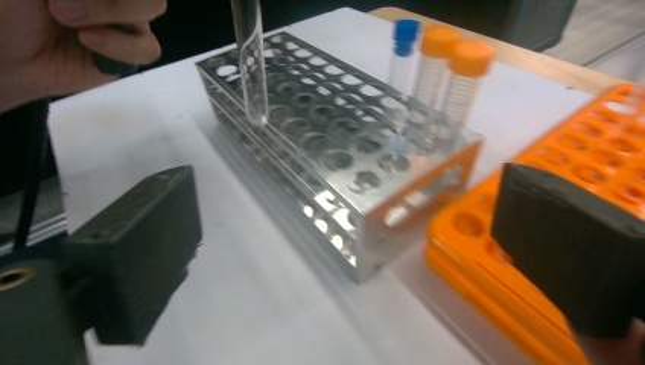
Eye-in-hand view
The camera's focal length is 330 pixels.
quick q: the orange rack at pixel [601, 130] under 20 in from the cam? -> Yes.
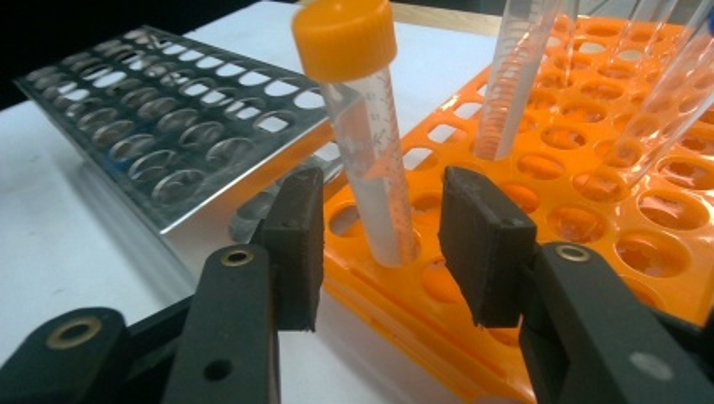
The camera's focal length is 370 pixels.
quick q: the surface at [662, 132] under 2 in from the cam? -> No.
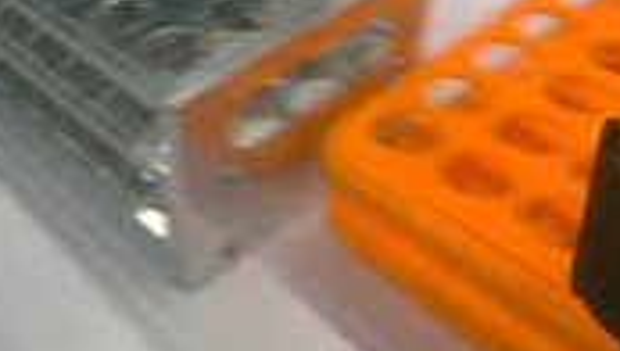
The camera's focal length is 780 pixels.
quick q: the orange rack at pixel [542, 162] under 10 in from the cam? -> Yes.
